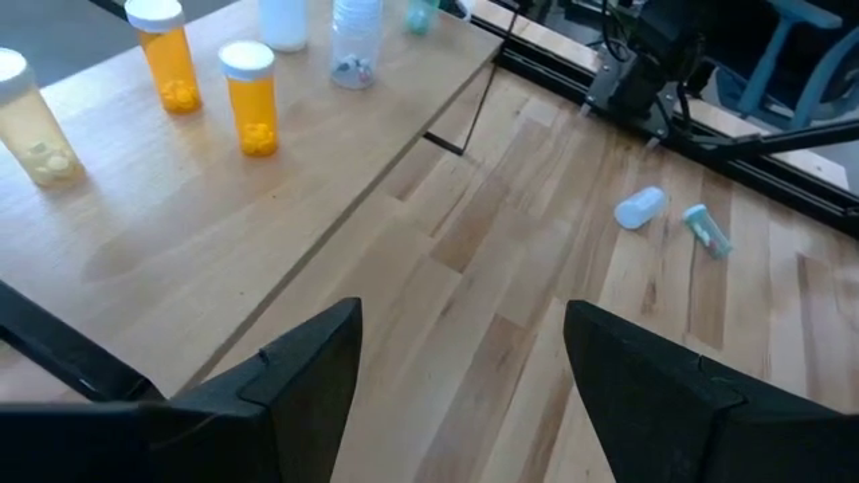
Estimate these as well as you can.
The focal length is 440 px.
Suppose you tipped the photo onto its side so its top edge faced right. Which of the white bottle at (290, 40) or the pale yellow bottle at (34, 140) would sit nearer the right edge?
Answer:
The white bottle
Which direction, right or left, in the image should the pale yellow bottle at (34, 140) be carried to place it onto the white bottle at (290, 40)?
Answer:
Right
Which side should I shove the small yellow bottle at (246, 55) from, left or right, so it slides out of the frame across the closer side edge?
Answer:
Right
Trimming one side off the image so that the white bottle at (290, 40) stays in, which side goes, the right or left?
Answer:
Right
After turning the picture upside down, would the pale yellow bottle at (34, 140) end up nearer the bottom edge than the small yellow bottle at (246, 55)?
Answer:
No
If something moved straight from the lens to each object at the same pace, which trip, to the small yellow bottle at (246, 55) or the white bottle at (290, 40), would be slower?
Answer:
The white bottle
